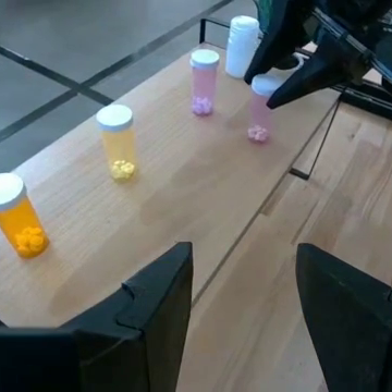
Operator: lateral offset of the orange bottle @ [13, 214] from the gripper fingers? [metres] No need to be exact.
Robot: left: 0.14 metres
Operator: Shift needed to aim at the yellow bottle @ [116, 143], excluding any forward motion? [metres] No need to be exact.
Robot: left: 0.09 metres and up: 0.00 metres
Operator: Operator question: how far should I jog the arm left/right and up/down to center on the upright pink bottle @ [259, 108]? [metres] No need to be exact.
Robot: right: 0.03 metres and up: 0.02 metres
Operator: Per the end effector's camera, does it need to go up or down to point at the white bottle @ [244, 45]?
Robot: up
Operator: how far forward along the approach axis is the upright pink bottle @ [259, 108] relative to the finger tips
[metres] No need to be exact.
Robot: approximately 0.27 metres
